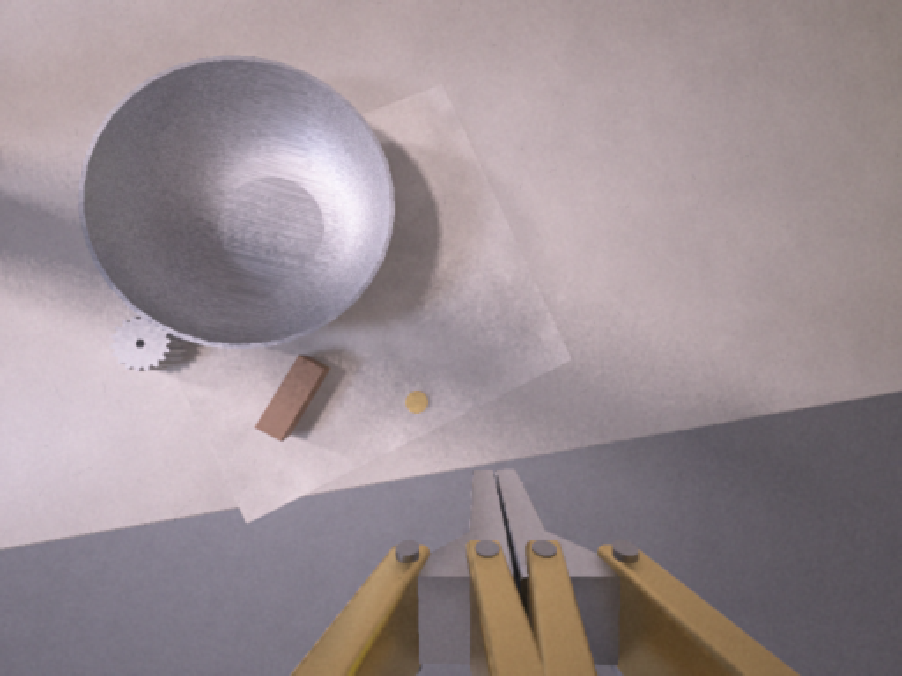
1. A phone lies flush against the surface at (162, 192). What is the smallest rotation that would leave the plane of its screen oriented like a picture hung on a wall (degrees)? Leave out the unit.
51
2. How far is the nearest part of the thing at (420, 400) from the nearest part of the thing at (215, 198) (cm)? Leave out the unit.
8.8
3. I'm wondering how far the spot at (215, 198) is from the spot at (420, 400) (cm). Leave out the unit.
22.9
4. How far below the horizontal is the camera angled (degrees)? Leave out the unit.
83
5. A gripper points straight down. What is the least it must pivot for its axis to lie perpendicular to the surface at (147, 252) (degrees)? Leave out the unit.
49
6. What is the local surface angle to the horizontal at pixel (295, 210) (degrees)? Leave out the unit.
0
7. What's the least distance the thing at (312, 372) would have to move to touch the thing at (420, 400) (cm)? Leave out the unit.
6.6
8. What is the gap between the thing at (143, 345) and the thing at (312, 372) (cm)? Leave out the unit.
8.0
